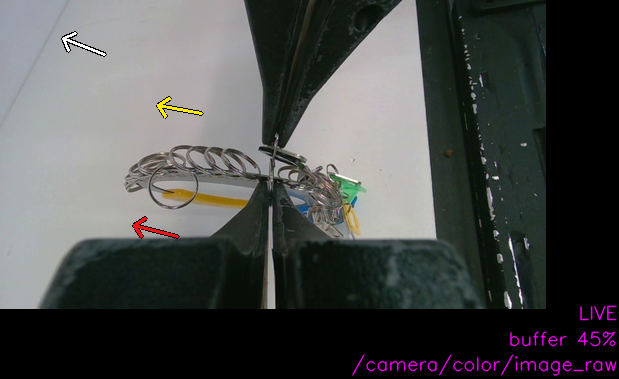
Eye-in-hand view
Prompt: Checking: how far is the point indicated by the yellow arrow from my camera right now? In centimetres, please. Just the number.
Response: 39.9

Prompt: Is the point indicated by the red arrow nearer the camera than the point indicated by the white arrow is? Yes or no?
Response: Yes.

